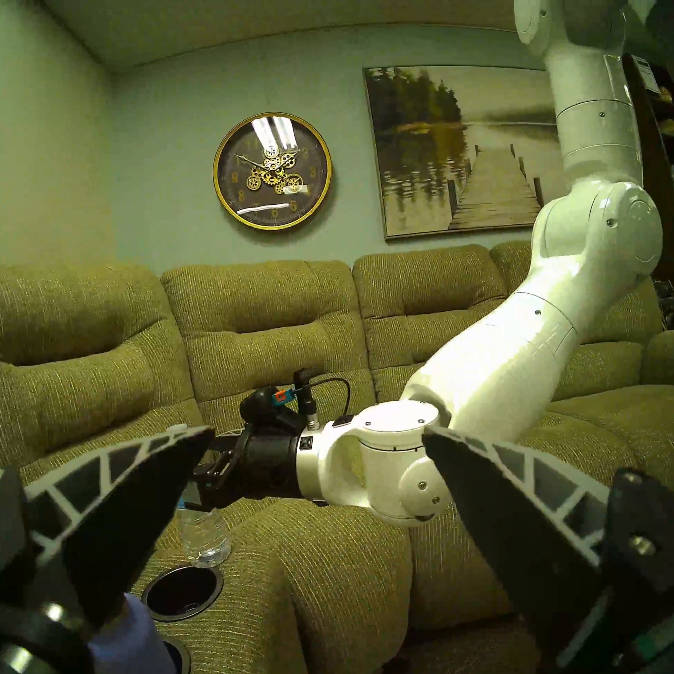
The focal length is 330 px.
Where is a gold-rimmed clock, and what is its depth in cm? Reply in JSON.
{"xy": [273, 167], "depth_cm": 163.1}
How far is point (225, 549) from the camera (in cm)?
44.9
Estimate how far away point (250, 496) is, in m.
0.332
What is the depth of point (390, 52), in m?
1.574
